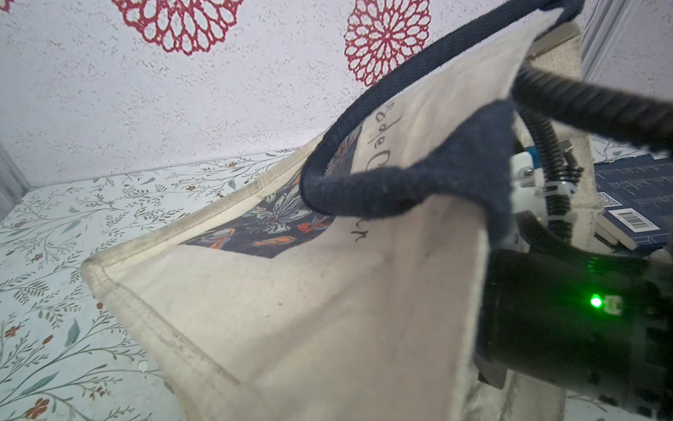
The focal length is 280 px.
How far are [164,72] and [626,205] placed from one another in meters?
0.685

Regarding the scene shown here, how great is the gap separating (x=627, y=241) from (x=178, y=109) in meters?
0.665

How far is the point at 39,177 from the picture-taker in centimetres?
46.7

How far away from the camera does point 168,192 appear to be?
1.462 ft

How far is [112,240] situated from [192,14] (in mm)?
348

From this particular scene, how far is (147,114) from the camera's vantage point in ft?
1.568

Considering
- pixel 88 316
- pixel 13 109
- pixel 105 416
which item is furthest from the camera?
pixel 13 109

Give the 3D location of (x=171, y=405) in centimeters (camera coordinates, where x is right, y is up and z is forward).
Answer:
(-13.7, -15.3, 21.0)

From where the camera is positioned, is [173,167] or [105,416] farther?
[173,167]

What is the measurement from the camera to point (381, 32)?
54.0cm

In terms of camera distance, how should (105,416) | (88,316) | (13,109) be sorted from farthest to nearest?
(13,109) > (88,316) > (105,416)

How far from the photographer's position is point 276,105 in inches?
21.51

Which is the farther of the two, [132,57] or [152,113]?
[152,113]

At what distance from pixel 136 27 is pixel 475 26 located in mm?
502

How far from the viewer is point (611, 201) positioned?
389mm

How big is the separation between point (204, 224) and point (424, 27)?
54.3 cm

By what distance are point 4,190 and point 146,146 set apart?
9.93 inches

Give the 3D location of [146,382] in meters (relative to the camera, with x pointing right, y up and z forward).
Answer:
(-0.168, -0.143, 0.222)

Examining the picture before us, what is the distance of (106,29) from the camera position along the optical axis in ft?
1.309

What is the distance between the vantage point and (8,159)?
43.5cm

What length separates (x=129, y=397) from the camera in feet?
0.695

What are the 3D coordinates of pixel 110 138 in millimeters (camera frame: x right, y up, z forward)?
(-421, 126, 476)
